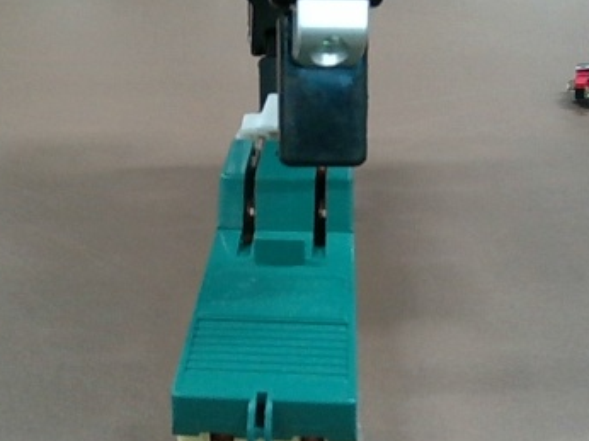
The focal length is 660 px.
Can you tell how far the spot at pixel 426,370 is from the camera? (in cm)
Answer:
19.5 cm
What's the as-the-crow-flies distance from the load switch @ 271,341 to the spot at pixel 535,407? (in cm)
Answer:
7.8 cm
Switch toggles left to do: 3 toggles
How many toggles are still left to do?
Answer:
There are 3 toggles left to do.
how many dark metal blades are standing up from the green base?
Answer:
Two blades
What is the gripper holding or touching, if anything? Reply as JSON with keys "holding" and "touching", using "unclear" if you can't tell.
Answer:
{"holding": "unclear", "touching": "unclear"}
camera-to-spot at pixel 106,19 minus camera-to-spot at pixel 535,407? (in cm)
Answer:
35.7 cm
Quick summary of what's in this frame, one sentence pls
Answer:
A green knife switch with metal blades sits on a plain grey-brown surface below a black pad with a silver fitting, and a small red and black object is partly visible at the right edge.
